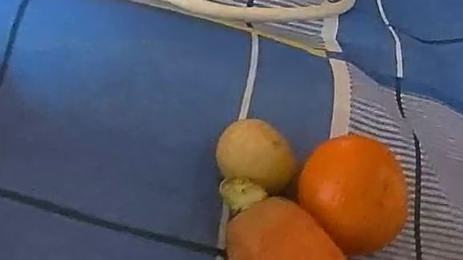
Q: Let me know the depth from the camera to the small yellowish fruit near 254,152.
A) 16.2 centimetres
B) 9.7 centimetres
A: A
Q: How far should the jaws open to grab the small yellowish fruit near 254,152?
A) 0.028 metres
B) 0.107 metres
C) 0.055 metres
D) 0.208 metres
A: A
